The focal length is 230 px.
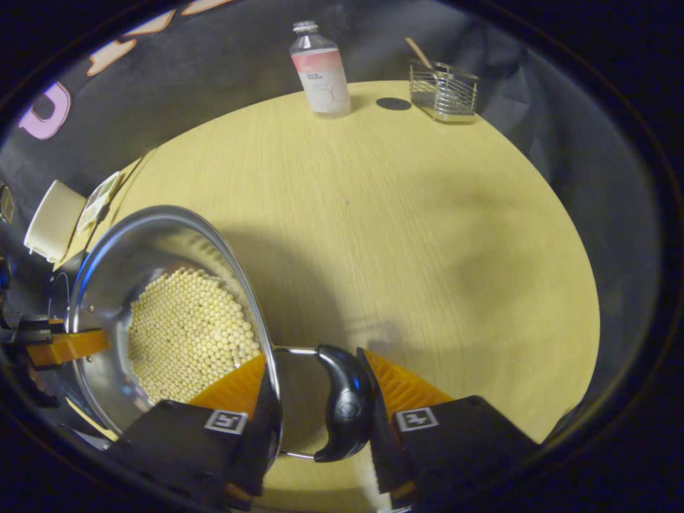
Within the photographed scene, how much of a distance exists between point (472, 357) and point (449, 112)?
321 millimetres

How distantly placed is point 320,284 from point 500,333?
0.16 metres

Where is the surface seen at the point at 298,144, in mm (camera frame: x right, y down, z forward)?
(-52, -163, 255)

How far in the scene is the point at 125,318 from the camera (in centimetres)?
16.8

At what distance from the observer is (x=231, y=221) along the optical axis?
0.22 meters

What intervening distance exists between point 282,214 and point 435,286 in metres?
0.15

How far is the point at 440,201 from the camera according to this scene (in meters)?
0.20

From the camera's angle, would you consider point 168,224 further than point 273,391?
Yes

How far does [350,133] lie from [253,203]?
160 mm

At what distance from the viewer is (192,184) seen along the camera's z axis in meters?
0.25

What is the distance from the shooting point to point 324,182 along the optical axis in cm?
22.1

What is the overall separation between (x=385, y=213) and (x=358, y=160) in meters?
0.08

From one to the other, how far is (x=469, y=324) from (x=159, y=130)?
2.102ft

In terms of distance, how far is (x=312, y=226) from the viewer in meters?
0.20

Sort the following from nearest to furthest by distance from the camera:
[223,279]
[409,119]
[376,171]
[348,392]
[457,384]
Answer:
[348,392]
[457,384]
[223,279]
[376,171]
[409,119]

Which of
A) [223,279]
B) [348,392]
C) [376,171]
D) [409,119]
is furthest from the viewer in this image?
[409,119]

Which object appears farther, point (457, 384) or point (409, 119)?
point (409, 119)

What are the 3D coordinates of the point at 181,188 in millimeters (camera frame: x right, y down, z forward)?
(-228, -115, 255)

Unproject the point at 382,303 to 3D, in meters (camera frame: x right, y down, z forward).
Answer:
(0.031, 0.040, 0.166)

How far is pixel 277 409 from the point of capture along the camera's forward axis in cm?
8.2

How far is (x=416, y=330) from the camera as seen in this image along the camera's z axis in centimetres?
15.4

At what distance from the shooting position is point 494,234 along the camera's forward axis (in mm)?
177

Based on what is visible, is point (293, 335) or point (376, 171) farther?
point (376, 171)
